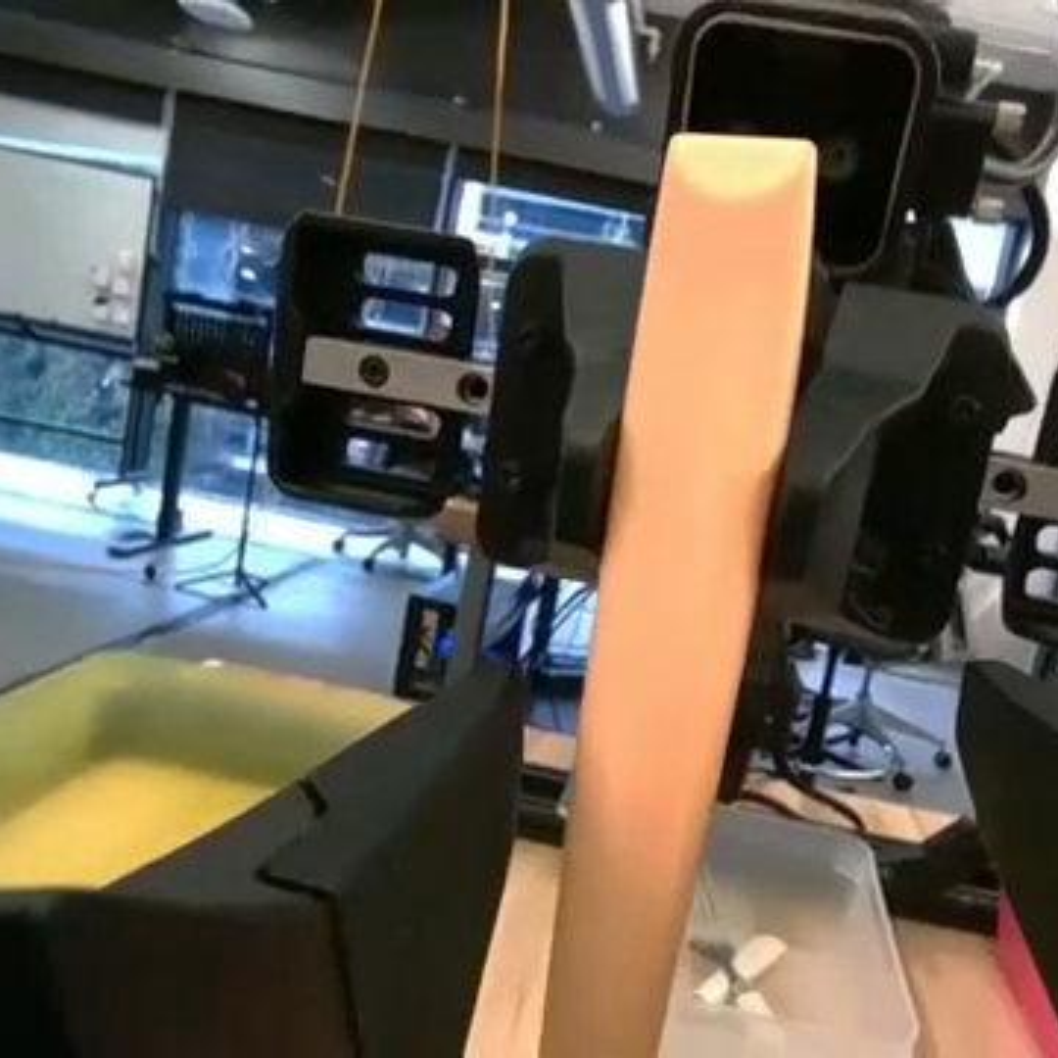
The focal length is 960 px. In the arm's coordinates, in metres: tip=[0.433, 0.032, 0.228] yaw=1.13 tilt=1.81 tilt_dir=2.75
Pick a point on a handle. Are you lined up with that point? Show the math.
Handle: pixel (692, 589)
Where the gripper would land, going straight down: (744, 704)
Offset right in the picture ≈ -0.010 m
Offset up in the picture ≈ -0.018 m (measured parallel to the ground, though from here the point appears above the landing spot)
Picture right, in the arm's axes = (cos(yaw), sin(yaw)) = (cos(1.13), sin(1.13)) = (0.427, 0.904)
Picture up, in the arm's axes = (-sin(yaw), cos(yaw)) = (-0.904, 0.427)
Move = offset right × picture right + offset up × picture up = -0.010 × (0.427, 0.904) + (-0.018) × (-0.904, 0.427) = (0.012, -0.017) m
New position = tip + move = (0.433, 0.032) + (0.012, -0.017) = (0.445, 0.015) m
Length of the move = √(0.012² + (-0.017)²) = 0.021 m
Lined up (within 0.02 m)? 0.021 ≥ 0.02, so no
